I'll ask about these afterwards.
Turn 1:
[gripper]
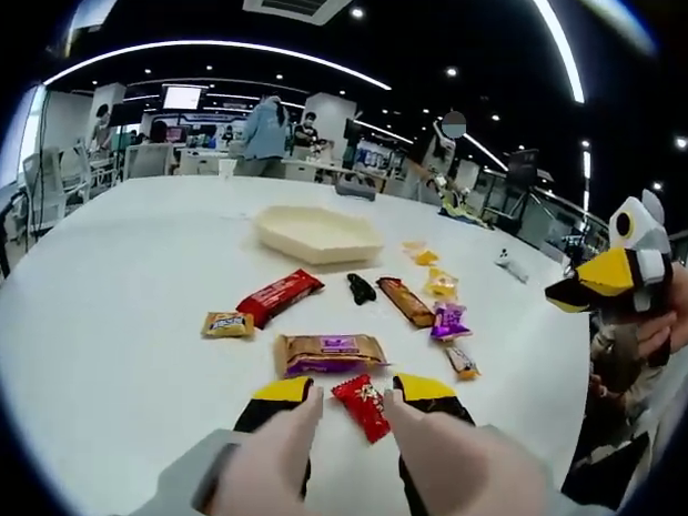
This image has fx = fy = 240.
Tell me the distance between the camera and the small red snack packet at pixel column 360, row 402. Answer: 12.7 cm.
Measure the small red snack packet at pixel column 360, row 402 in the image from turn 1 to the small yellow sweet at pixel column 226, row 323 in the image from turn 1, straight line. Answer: 11.7 cm.
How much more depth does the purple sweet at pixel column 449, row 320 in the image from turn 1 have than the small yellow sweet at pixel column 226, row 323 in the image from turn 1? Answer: 5.6 cm.
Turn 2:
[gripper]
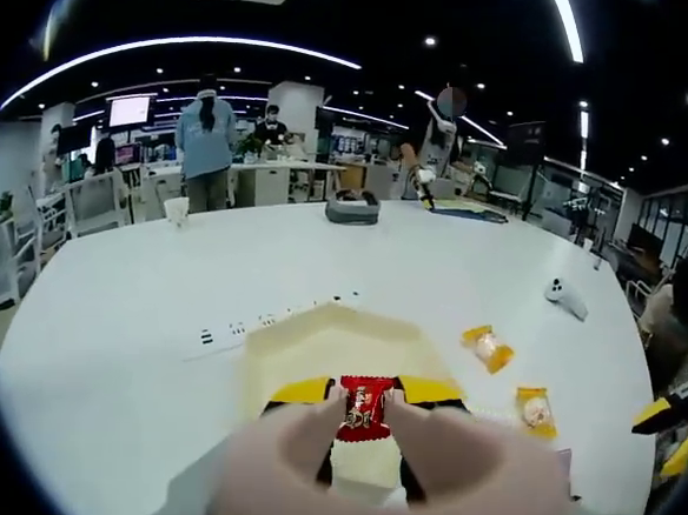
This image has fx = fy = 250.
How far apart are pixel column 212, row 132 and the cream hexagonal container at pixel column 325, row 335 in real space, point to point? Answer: 178.3 cm.
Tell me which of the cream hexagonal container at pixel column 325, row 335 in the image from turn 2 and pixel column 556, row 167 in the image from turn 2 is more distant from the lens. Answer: Pixel column 556, row 167 in the image from turn 2.
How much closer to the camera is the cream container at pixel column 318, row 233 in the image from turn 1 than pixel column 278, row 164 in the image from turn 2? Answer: 216.3 cm.
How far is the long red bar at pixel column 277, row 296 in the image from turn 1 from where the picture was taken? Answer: 20.7 cm.
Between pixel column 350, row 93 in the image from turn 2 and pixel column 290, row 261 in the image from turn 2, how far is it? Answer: 580.3 cm.
